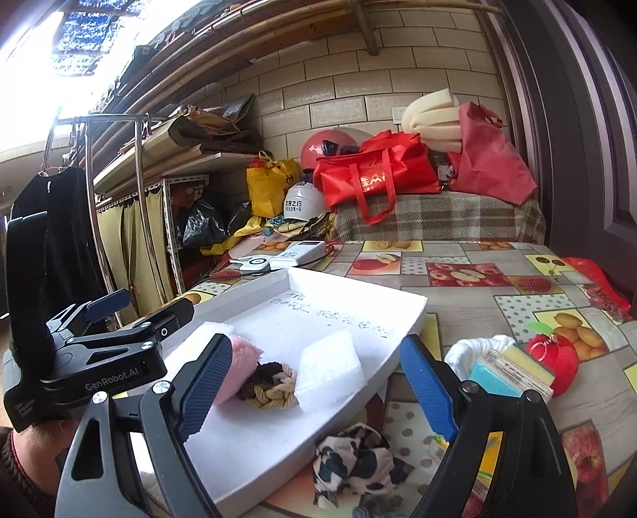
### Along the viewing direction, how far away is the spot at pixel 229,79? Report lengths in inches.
Its depth is about 42.6 in.

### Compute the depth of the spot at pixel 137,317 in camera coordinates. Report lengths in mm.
The camera is 1321 mm from the spot at pixel 137,317.

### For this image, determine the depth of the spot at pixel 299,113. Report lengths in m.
Maybe 1.049 m.

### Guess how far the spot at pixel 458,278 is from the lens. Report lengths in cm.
I'd say 39.4 cm.

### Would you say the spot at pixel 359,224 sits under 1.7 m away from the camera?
yes

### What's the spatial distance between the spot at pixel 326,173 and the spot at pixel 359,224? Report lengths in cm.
approx 20.8 cm

